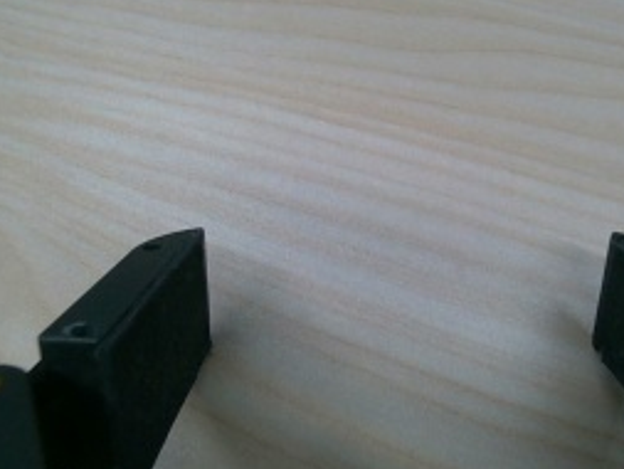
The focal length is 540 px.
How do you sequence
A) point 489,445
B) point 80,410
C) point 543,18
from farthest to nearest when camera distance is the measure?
point 543,18
point 489,445
point 80,410

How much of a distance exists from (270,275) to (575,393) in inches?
2.45

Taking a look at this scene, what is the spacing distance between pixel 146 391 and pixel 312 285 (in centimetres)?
4.7

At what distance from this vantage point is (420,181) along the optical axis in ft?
0.392

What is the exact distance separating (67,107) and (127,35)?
0.027 meters

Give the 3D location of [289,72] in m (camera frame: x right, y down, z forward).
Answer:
(-0.005, -0.042, 0.138)

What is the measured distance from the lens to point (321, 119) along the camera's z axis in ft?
0.425

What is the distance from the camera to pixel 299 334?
0.342ft

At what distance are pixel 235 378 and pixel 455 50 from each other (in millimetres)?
99

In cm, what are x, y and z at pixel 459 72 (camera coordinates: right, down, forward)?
(3.8, -4.2, 13.5)

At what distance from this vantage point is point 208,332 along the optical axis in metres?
0.102

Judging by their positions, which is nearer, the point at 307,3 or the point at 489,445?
the point at 489,445

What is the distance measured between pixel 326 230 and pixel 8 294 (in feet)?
0.215

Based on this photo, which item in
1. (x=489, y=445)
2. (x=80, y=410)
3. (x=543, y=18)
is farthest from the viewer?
(x=543, y=18)

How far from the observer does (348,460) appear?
9.3 cm

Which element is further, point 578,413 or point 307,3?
point 307,3

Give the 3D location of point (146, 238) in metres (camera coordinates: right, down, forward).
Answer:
(-0.035, 0.001, 0.116)

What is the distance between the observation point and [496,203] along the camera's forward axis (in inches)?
4.54

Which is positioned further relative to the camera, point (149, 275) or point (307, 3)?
point (307, 3)

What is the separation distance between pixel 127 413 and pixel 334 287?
5.3 cm

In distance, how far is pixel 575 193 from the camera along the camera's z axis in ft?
0.379

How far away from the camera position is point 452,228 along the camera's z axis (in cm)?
11.3

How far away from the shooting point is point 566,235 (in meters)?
0.111
